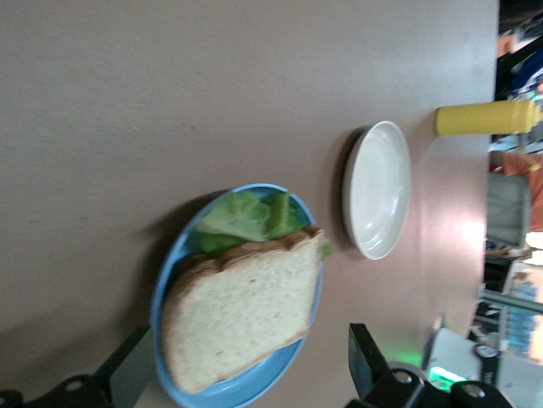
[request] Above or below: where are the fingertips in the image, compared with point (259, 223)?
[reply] Below
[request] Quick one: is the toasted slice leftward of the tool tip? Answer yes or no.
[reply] Yes
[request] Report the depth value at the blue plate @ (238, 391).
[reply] 303 mm
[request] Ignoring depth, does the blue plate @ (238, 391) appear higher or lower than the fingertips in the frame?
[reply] Lower
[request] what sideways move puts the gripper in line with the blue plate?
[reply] Left 23 mm
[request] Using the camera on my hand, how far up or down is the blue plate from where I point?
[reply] Down 120 mm
